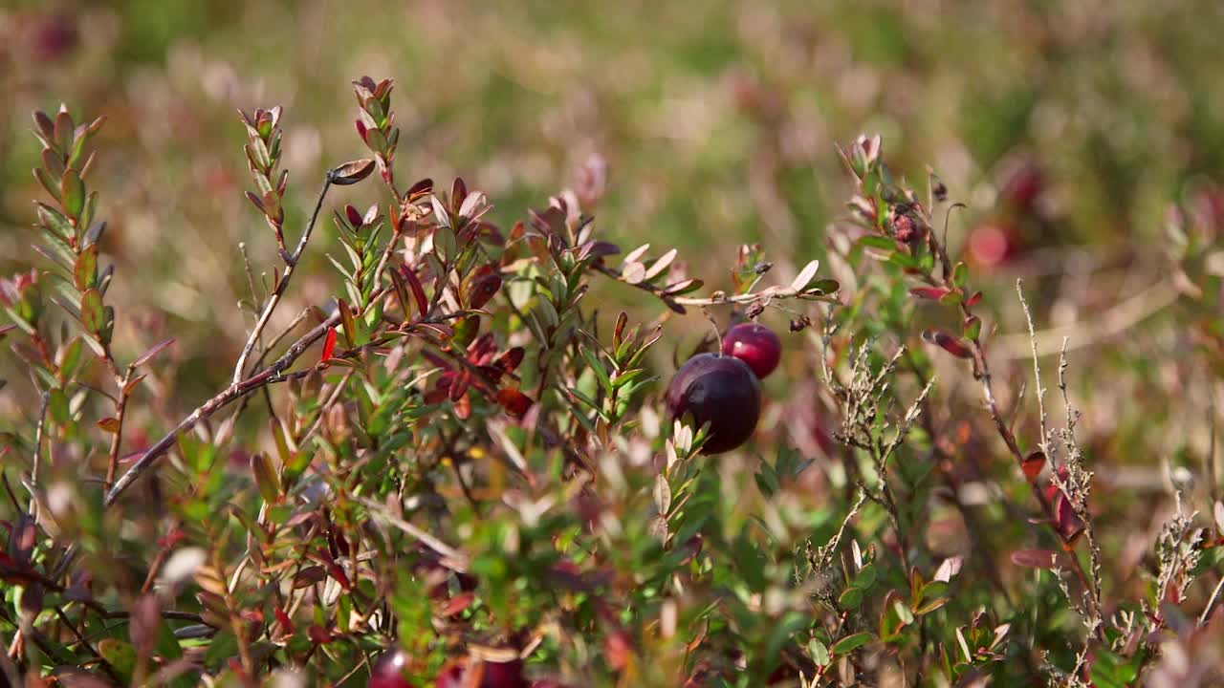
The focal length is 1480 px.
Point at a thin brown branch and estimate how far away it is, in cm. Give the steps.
Position in the image: (282, 283)
Endpoints: (235, 383), (333, 170)
Apparent size = √((333 − 235)² + (383 − 170)²) = 234 px
Actual size ≈ 3.8 cm
Distance from the camera = focal length × actual size / apparent size = 1480 × 3.8 / 234 = 24.0 cm
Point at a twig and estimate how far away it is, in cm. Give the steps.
Position in the image: (720, 300)
Endpoints: (593, 266), (838, 303)
Apparent size = √((838 − 593)² + (303 − 266)²) = 248 px
Actual size ≈ 4.2 cm
Distance from the camera = focal length × actual size / apparent size = 1480 × 4.2 / 248 = 25.1 cm
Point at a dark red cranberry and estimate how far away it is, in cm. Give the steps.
Position in the image: (717, 399)
Endpoints: (687, 362), (748, 438)
Apparent size = √((748 − 687)² + (438 − 362)²) = 97 px
Actual size ≈ 1.6 cm
Distance from the camera = focal length × actual size / apparent size = 1480 × 1.6 / 97 = 24.4 cm
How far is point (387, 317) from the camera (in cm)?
24.8
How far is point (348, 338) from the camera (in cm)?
23.8
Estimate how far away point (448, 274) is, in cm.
24.1
